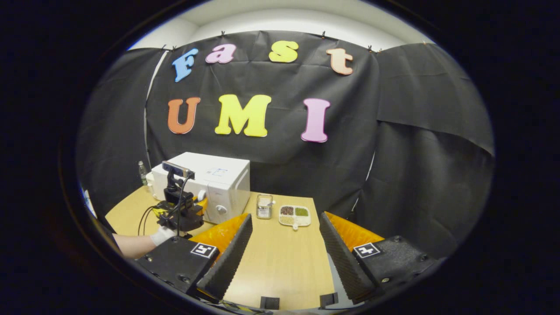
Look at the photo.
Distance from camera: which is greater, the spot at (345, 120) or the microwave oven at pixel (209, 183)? The spot at (345, 120)
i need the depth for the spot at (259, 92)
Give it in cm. 79cm
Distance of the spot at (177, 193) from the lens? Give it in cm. 30cm
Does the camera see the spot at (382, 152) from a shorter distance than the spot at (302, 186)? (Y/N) Y
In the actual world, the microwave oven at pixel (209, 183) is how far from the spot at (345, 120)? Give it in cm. 84cm
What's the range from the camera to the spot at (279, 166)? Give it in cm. 92cm
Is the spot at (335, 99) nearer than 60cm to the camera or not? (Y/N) N
